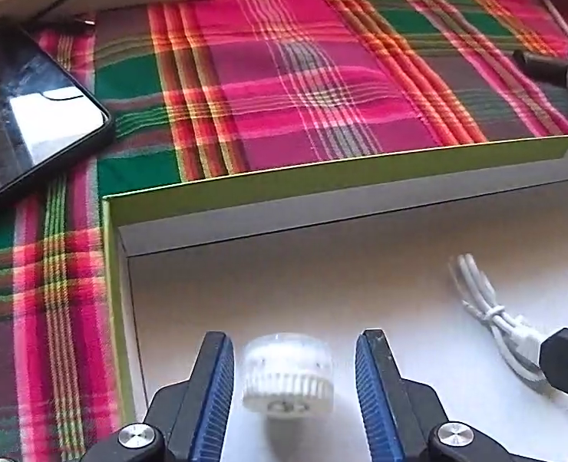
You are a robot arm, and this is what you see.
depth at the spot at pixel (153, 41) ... 25.5 cm
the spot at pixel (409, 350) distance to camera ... 15.9 cm
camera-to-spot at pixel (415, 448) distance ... 7.3 cm
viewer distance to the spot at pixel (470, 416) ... 14.5 cm
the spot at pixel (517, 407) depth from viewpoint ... 14.8 cm
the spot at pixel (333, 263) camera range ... 17.6 cm
